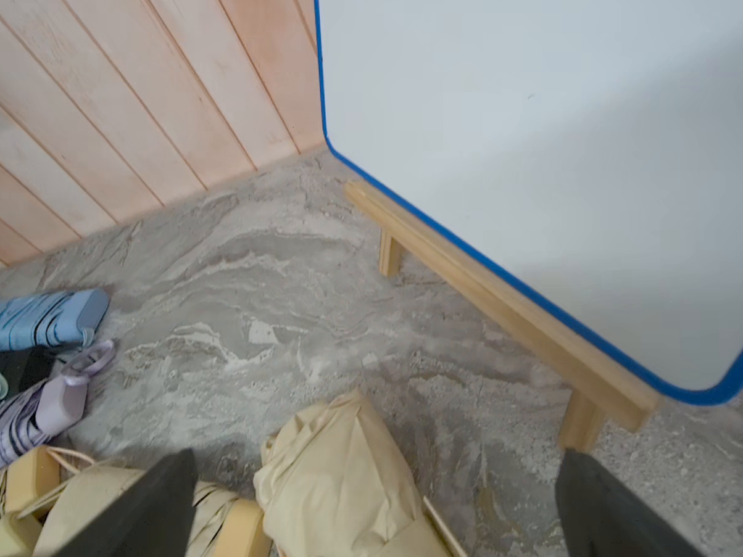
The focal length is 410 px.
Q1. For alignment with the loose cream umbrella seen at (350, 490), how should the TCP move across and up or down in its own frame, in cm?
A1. To line the gripper up with the loose cream umbrella seen at (350, 490) in its own frame, it should move 1.7 cm to the left and 12.0 cm down.

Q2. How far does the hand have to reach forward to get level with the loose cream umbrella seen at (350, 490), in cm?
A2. 7.7 cm from the fingertips.

